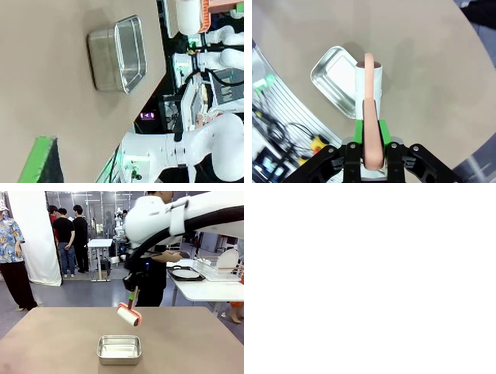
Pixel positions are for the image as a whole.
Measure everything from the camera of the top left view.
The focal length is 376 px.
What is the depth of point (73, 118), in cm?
53.3
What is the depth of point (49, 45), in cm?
49.2
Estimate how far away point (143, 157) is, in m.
1.114
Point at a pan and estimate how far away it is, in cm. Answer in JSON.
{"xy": [117, 54], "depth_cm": 61.5}
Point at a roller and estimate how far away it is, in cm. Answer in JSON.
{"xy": [188, 6], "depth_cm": 67.4}
